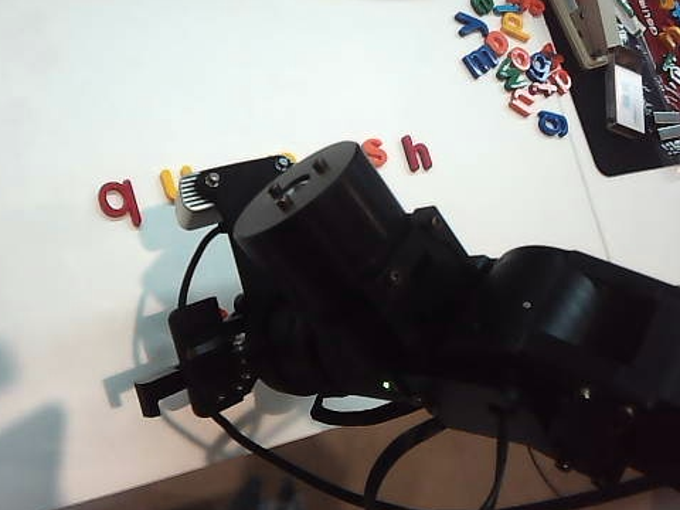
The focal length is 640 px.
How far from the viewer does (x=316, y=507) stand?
1197 mm

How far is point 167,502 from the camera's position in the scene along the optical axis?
3.546 ft

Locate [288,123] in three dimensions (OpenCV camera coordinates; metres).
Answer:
(-0.041, -0.103, 0.502)

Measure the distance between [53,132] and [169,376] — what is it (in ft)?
0.673

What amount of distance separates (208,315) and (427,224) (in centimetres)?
15.3

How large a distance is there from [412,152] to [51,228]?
11.31 inches

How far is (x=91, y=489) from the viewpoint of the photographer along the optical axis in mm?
383

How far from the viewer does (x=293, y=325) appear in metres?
0.312

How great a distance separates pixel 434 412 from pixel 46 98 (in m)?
0.339

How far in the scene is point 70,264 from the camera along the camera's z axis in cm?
40.8

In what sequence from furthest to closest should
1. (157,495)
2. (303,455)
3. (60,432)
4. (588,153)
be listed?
(303,455) > (157,495) > (588,153) > (60,432)

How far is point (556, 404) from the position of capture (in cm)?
20.4

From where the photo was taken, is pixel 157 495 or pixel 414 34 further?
pixel 157 495

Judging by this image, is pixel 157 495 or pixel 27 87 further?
pixel 157 495

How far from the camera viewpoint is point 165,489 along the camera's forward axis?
108.8 centimetres

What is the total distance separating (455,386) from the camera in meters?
0.222

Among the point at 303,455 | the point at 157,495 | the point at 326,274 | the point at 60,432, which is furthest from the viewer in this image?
the point at 303,455

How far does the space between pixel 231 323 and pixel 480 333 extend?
169 mm

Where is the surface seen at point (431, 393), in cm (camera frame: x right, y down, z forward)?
(3.3, 5.0, 23.6)

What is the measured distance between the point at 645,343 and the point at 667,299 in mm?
19

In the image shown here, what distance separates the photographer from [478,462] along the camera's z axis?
53.91 inches

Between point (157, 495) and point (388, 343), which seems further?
point (157, 495)

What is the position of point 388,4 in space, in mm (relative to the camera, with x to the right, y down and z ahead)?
(44, -224, 576)
